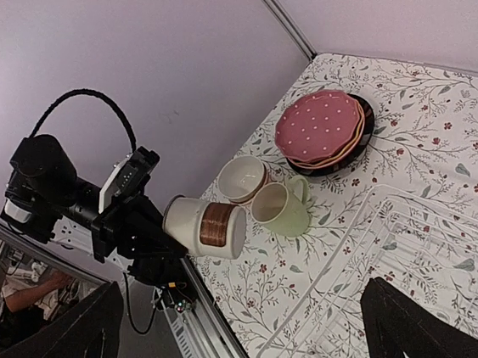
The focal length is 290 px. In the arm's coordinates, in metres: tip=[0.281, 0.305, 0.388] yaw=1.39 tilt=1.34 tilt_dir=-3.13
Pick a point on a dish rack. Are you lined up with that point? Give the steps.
Dish rack: pixel (445, 258)
Spot straight below the gripper: (412, 343)
Gap right in the picture ≈ 0.084 m
Gap up in the picture ≈ 0.103 m
Picture right, in the arm's axes = (cos(yaw), sin(yaw)) = (cos(1.39), sin(1.39)) = (0.180, 0.984)
Picture up, in the arm's axes = (-sin(yaw), cos(yaw)) = (-0.984, 0.180)
Move = gap right × picture right + gap up × picture up = 0.084 × (0.180, 0.984) + 0.103 × (-0.984, 0.180) = (-0.086, 0.101) m
Target = tip + move = (0.281, 0.305) + (-0.086, 0.101) = (0.195, 0.406) m
Length of the move = √((-0.086)² + 0.101²) = 0.133 m
Lined up (within 0.02 m)? 0.133 ≥ 0.02, so no
